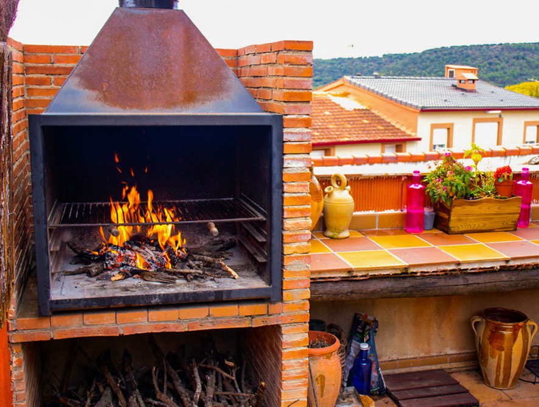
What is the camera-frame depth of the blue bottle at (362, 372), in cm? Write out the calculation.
Edge pixels: (361, 342), (361, 394)
Physical size parallel to the image plane: about 36.1 cm
Size in pixels = 394 - 342 = 52 px
Focal length: about 550 px
Distance from the camera = focal length * physical size / size in pixels = 550 * 36.1 / 52 = 381.8 cm
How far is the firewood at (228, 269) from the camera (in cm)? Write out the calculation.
Edge pixels: (218, 262), (238, 278)
Physical size parallel to the image plane: about 14.8 cm
Size in pixels = sqrt((238 - 218)^2 + (278 - 262)^2) = 26 px
Distance from the camera = focal length * physical size / size in pixels = 550 * 14.8 / 26 = 313.1 cm
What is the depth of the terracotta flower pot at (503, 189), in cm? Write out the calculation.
Edge pixels: (495, 187), (513, 187)
Physical size parallel to the image plane: about 15.2 cm
Size in pixels = 513 - 495 = 18 px
Distance from the camera = focal length * physical size / size in pixels = 550 * 15.2 / 18 = 464.4 cm
